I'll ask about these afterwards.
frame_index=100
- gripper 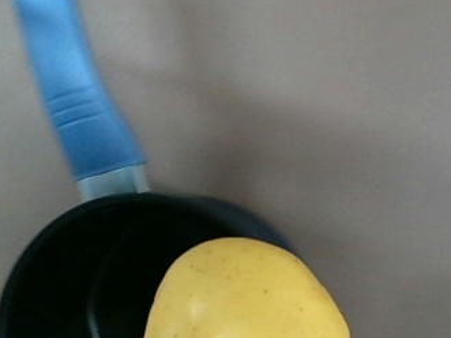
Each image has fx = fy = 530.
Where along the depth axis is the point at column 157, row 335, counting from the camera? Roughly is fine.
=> About 5 in.
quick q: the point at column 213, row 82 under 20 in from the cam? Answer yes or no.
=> Yes.
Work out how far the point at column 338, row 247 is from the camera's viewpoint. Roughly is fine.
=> 12 in or so.
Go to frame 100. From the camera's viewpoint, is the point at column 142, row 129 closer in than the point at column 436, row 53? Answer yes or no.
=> No.
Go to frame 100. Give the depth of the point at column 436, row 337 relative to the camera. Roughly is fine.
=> Depth: 12 in.
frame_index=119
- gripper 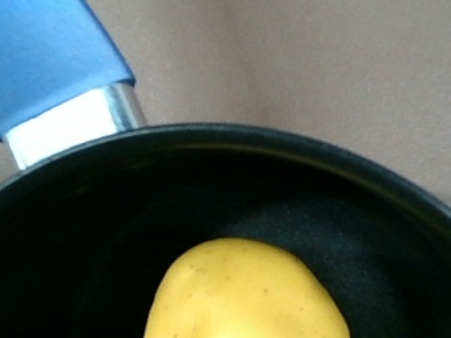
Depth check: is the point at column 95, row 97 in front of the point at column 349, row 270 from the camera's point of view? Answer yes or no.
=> Yes.
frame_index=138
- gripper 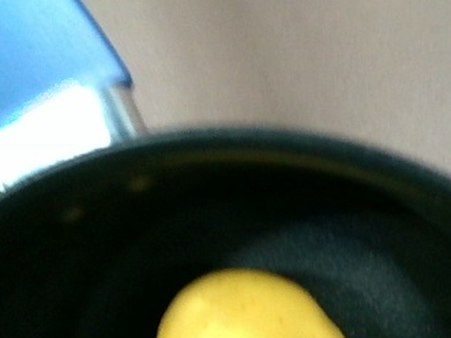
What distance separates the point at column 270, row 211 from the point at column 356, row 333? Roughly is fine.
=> Around 2 in.
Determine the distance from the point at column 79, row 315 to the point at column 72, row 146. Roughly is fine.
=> Estimated: 3 in.
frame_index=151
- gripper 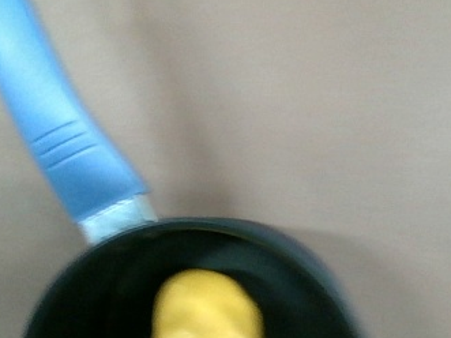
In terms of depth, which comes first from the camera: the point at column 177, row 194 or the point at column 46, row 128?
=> I'd say the point at column 46, row 128.
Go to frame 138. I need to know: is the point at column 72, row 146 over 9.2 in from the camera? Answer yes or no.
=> No.
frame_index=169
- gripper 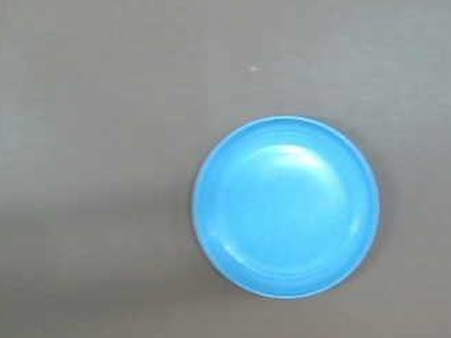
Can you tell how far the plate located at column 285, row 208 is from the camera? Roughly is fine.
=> About 22 in.
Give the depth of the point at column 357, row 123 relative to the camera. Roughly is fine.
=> Roughly 22 in.
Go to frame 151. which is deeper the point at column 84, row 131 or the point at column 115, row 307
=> The point at column 115, row 307, I'd say.
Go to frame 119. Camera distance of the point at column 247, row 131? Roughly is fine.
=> Somewhere near 4 in.
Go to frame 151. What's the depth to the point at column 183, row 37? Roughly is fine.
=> Looks like 13 in.
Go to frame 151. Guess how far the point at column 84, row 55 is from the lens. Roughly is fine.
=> The camera is 13 in from the point at column 84, row 55.
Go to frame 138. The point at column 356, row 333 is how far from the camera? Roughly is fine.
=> 6 in from the camera.
